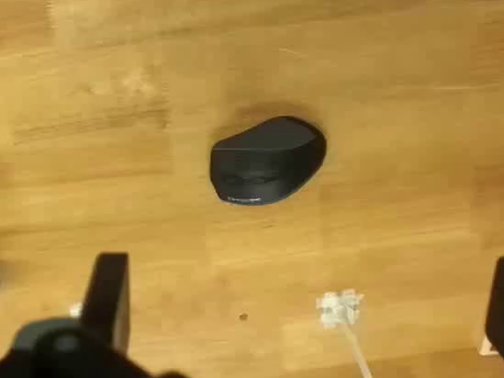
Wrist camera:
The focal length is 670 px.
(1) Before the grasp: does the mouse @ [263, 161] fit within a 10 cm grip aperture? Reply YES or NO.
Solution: YES
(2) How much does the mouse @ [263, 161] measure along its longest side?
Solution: ~10.4 cm
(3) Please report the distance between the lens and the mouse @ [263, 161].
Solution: ~56.5 cm
